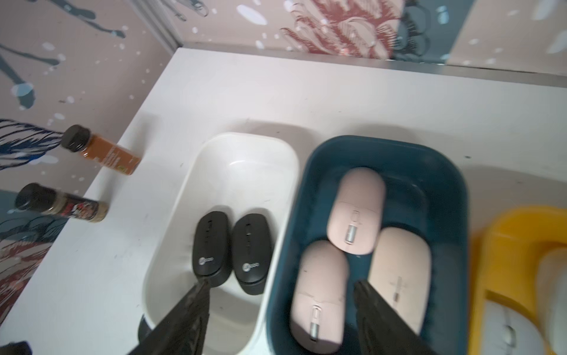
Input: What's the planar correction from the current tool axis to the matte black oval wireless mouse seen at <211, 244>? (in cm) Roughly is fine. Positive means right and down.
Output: [-10, +12]
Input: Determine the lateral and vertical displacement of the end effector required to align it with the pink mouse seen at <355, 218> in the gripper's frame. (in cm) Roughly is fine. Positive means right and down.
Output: [+9, +6]
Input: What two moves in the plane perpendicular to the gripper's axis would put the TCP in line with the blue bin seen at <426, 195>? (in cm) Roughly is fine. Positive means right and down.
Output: [+18, +4]
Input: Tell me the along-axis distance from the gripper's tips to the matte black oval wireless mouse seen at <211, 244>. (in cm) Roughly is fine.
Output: 15
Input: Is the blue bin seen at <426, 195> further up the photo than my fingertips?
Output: yes
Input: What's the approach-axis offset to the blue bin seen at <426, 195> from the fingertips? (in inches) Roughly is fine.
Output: 6
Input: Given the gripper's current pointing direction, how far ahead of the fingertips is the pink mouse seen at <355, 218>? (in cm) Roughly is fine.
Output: 13
